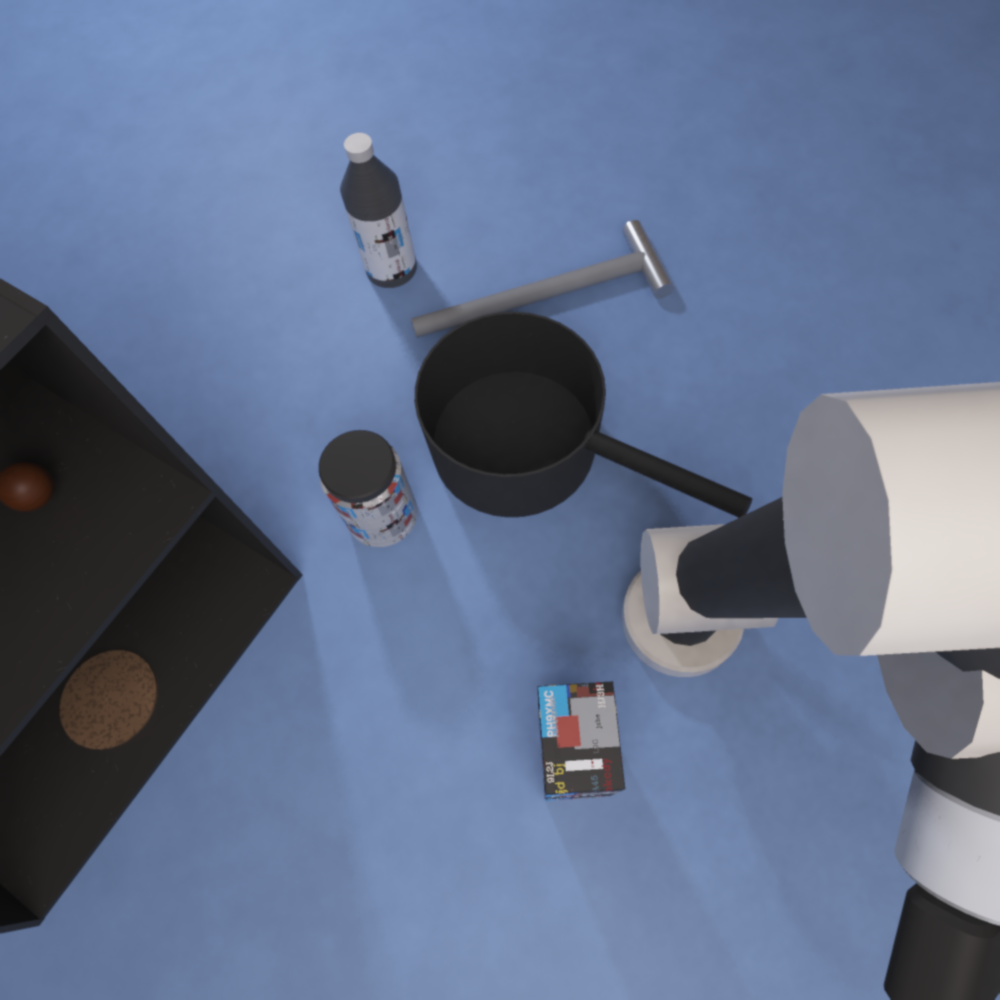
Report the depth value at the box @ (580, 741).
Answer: 59.7 cm
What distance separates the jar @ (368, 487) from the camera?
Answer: 72.9 cm
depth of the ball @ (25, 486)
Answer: 59.0 cm
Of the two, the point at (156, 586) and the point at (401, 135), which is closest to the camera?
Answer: The point at (156, 586)
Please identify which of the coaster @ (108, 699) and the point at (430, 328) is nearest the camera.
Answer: The coaster @ (108, 699)
